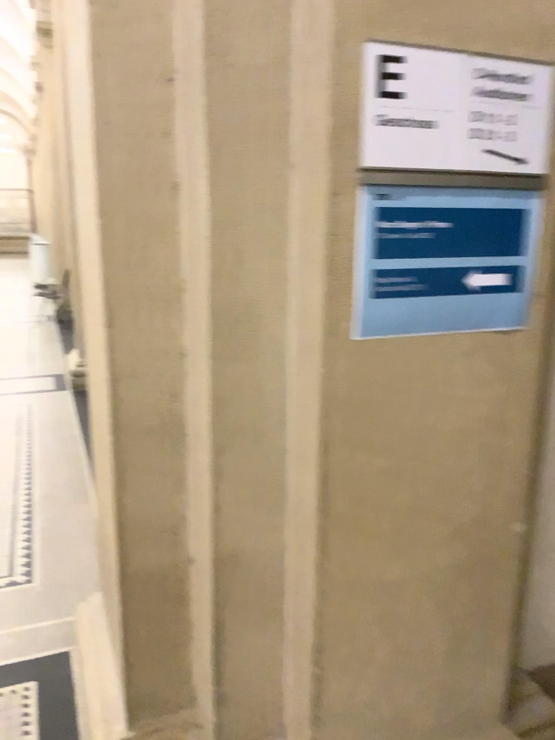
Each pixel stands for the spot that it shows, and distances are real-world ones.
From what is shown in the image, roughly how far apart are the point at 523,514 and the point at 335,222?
1.02 metres

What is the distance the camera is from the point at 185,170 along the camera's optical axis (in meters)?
1.27

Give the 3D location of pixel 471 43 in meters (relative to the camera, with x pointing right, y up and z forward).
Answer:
(0.35, 0.59, 1.13)

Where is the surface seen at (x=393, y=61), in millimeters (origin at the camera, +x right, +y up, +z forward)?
(201, 539, 1086)

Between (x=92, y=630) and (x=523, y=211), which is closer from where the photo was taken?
(x=523, y=211)

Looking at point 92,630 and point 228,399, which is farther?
point 92,630

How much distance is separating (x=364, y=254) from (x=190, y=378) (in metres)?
0.50

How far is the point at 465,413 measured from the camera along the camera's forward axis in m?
1.32

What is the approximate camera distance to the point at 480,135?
1179 mm

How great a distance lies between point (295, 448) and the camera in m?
1.33

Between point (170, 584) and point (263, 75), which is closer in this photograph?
point (263, 75)

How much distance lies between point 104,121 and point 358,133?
529mm

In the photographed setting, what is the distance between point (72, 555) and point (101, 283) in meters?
1.96

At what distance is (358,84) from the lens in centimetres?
107

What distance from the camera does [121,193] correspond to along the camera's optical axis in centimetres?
129

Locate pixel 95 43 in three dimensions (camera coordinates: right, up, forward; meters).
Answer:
(-0.36, 0.64, 1.22)

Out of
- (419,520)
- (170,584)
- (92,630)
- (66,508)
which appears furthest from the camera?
(66,508)

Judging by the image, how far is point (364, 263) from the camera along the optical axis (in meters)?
1.15

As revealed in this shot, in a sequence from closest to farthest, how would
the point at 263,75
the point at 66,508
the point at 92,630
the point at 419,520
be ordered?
the point at 263,75 < the point at 419,520 < the point at 92,630 < the point at 66,508

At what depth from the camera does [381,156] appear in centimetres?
111

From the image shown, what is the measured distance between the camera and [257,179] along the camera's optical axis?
1209 mm

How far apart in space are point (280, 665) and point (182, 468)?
53cm

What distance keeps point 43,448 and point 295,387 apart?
10.6ft
